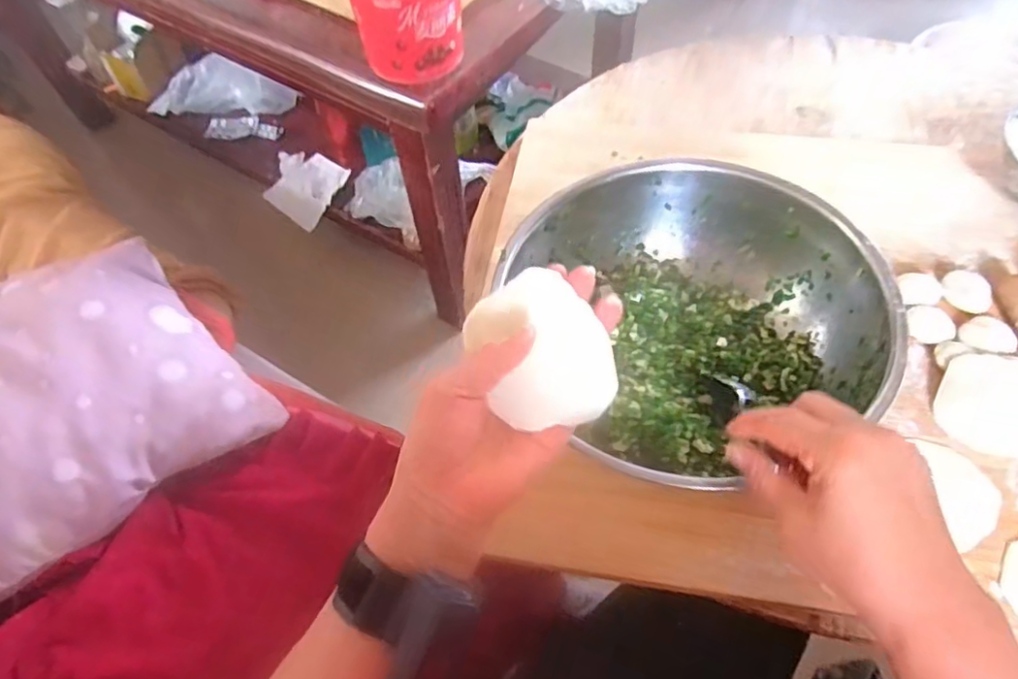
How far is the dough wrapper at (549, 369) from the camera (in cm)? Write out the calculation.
Edges: (517, 274), (580, 426)
True size ≈ 9.0 cm
Size in the image = √((580 - 517)² + (426 - 274)²) = 165 px
Focal length ≈ 620 px
Depth = focal length · true size / size in the image = 620 · 9.0 / 165 = 33.8 cm
